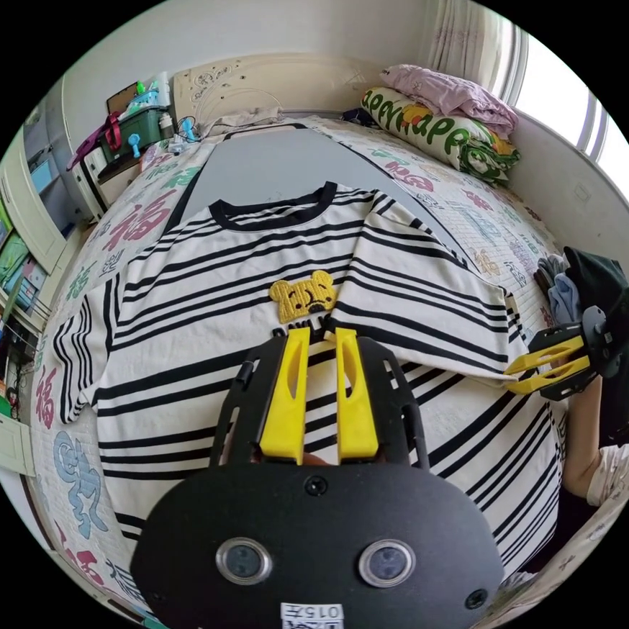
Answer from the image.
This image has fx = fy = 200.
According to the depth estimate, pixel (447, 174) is 0.650 m from the camera.
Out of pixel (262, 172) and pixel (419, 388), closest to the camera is pixel (419, 388).
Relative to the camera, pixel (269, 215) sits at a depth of 0.315 m.
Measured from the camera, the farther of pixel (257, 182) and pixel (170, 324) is pixel (257, 182).
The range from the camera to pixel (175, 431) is 0.150 m.
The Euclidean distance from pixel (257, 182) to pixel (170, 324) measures 0.372 m.
